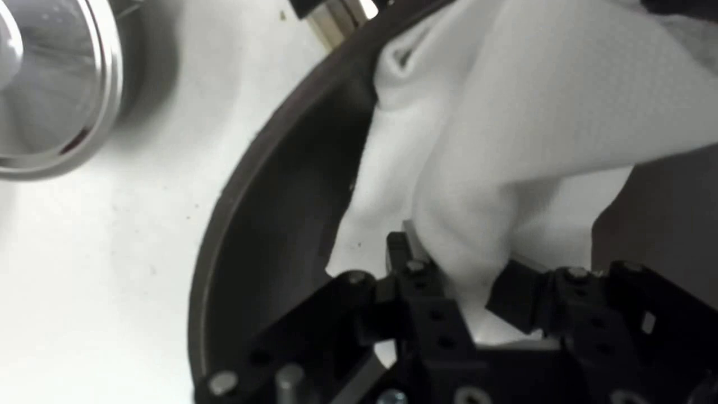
- The towel @ <504, 124> and the pan floor @ <291, 190>: which one is nearer to the camera?
- the towel
- Could you estimate how far point <207, 163> is from the camera? No need to be exact.
- 19 cm
- between point <73, 26> and point <150, 326> which is further from camera
- point <150, 326>
